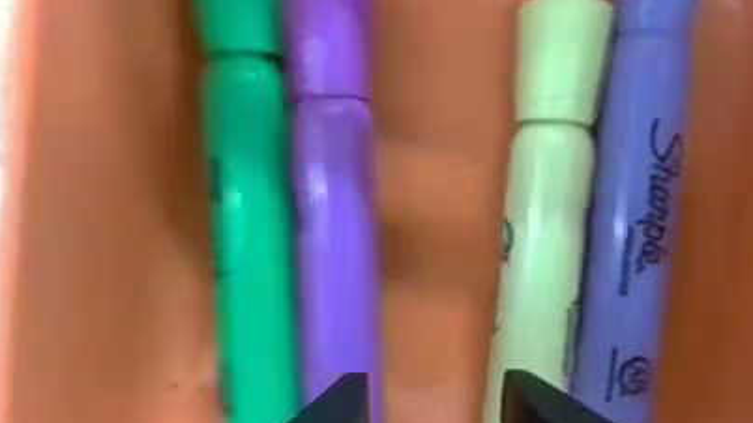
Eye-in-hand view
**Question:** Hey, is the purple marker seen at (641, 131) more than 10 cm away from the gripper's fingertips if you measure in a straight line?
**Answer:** nope

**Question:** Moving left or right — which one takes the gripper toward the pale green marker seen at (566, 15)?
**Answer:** right

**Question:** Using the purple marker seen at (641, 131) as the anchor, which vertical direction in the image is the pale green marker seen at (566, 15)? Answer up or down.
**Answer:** up

